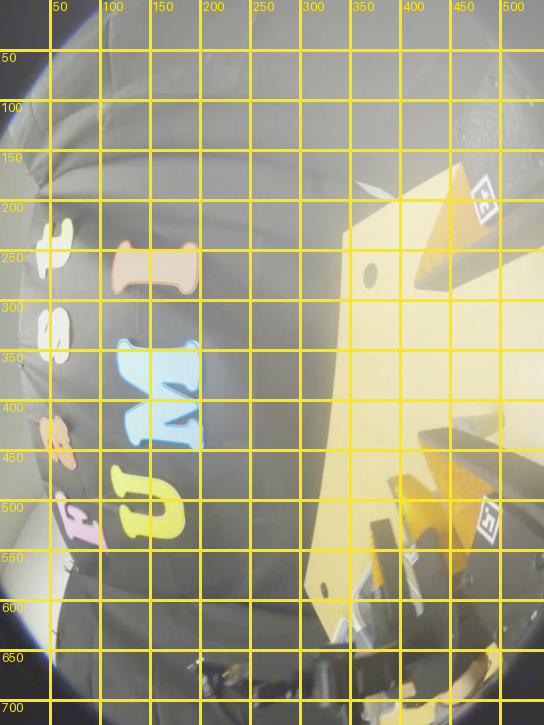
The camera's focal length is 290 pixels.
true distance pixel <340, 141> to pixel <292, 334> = 0.553 metres
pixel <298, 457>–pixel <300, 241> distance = 0.641 metres
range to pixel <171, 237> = 0.685 metres
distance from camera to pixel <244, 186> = 0.668 metres
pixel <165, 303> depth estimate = 0.712 metres
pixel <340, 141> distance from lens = 0.531 metres
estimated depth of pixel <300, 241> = 0.739 metres
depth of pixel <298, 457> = 0.836 metres
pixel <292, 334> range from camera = 0.780 metres
